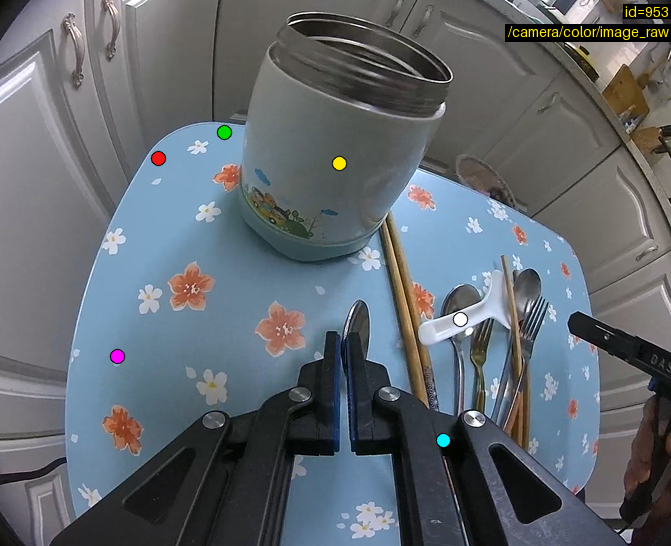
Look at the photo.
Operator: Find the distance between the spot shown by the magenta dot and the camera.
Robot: From where the picture was taken, the spot shown by the magenta dot is about 12.2 cm away.
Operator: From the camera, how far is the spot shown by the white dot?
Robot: The range from the camera to the spot shown by the white dot is 15.9 cm.
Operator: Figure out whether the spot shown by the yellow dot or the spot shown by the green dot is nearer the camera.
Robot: Of the spot shown by the green dot and the spot shown by the yellow dot, the lower depth value goes to the spot shown by the yellow dot.
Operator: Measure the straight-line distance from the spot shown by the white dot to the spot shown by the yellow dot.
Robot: Taking depth into account, the spot shown by the white dot and the spot shown by the yellow dot are 11.8 cm apart.
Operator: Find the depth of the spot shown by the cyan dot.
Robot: The distance between the lens and the spot shown by the cyan dot is 6.3 cm.
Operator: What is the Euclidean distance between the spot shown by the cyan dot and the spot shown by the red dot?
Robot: The distance of the spot shown by the cyan dot from the spot shown by the red dot is about 25.8 cm.
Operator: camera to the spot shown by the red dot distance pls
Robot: The spot shown by the red dot is at a depth of 18.2 cm.
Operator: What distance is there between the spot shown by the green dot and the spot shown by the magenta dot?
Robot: Measured in 3D, the distance from the spot shown by the green dot to the spot shown by the magenta dot is 20.0 cm.
